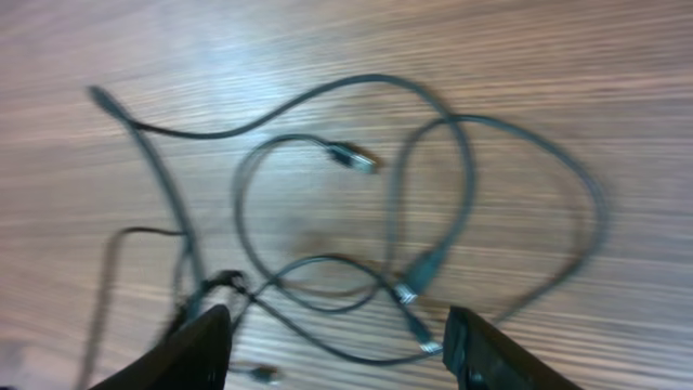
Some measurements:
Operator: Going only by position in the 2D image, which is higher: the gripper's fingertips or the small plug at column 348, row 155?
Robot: The small plug at column 348, row 155
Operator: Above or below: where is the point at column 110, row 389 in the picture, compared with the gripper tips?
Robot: Below
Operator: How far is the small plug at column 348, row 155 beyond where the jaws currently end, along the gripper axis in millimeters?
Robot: Around 150 mm
